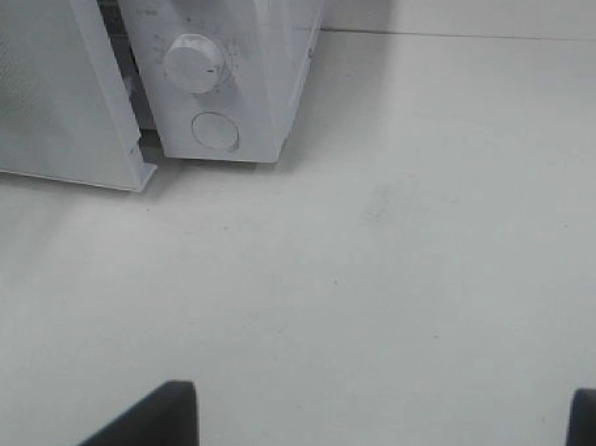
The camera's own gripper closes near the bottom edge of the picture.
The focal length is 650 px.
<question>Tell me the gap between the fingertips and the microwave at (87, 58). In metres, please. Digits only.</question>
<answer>0.433</answer>
